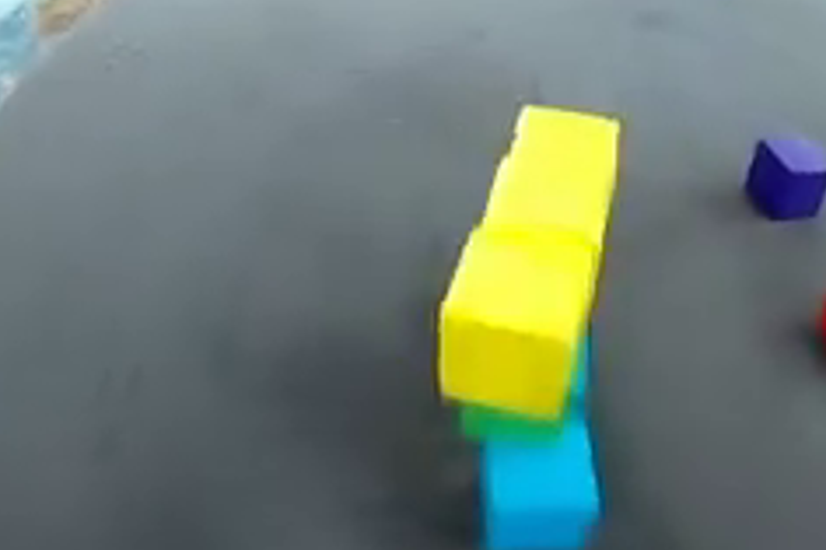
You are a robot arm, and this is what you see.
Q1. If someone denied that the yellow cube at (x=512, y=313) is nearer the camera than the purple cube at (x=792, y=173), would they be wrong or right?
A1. wrong

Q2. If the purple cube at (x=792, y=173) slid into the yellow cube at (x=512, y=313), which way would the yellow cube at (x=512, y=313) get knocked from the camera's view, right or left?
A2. left

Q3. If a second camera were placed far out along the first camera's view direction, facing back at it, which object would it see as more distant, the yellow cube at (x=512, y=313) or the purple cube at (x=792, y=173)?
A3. the yellow cube

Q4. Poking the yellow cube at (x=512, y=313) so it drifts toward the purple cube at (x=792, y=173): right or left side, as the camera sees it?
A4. left

